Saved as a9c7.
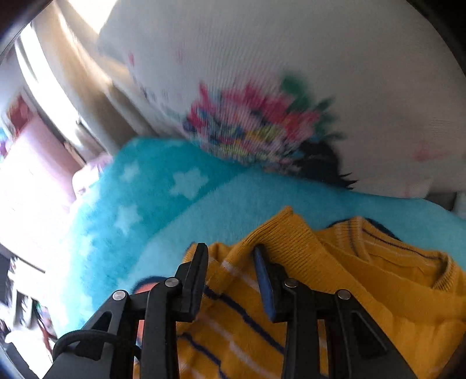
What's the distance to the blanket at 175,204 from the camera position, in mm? 225
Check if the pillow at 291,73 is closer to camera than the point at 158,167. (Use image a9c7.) yes
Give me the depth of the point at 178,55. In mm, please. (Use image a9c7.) 94
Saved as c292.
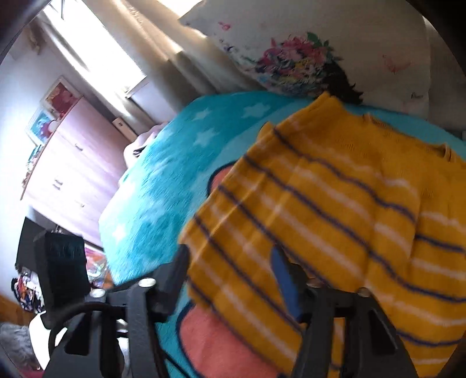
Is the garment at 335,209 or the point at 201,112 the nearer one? garment at 335,209
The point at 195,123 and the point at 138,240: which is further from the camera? point at 195,123
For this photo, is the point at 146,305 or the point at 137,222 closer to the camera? point at 146,305
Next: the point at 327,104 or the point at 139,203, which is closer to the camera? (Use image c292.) point at 327,104
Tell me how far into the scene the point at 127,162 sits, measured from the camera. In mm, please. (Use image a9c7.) 342
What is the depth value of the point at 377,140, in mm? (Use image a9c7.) 98
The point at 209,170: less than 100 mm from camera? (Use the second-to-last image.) no
